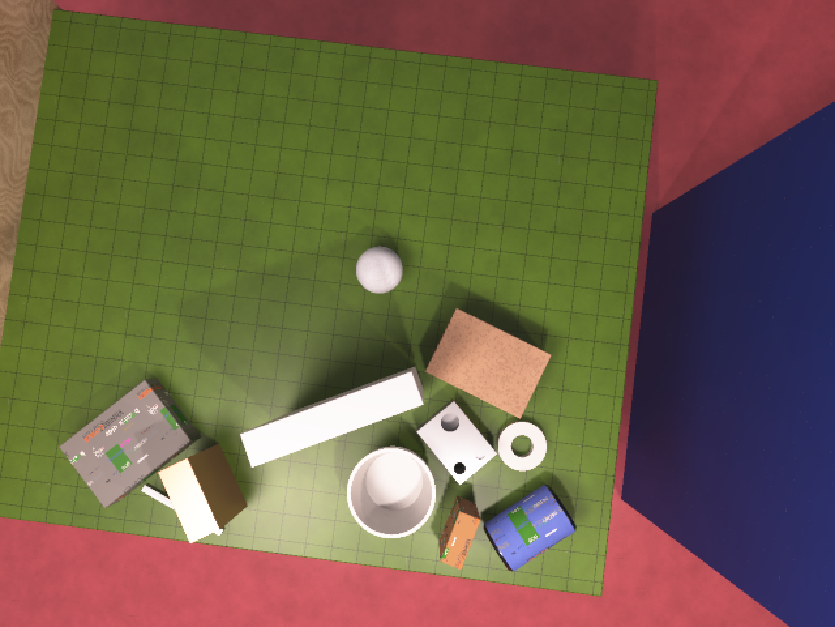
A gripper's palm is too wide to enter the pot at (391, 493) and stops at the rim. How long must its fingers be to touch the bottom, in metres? 0.085 metres.
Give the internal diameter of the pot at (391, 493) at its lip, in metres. 0.108 metres.
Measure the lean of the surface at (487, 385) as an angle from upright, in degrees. 90 deg.
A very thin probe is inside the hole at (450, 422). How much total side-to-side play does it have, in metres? 0.026 metres.
